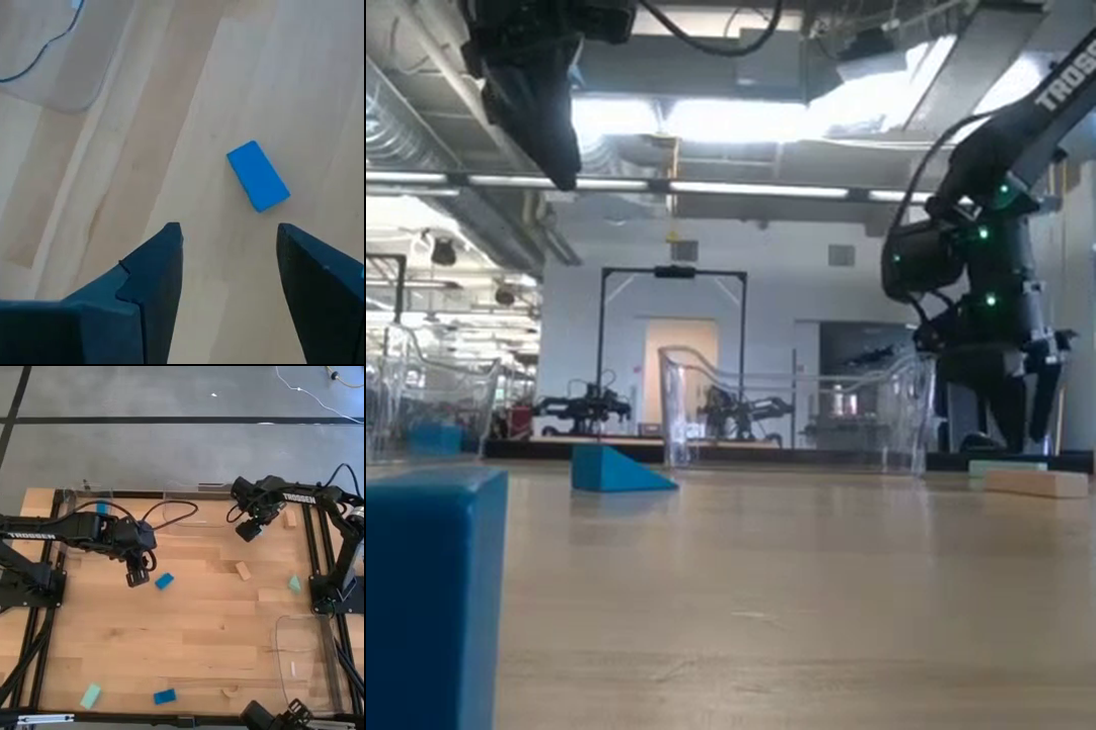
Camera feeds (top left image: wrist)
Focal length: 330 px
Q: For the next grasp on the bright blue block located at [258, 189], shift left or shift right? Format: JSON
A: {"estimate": "right"}
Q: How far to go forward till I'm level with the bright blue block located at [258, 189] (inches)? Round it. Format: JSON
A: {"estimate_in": 7}
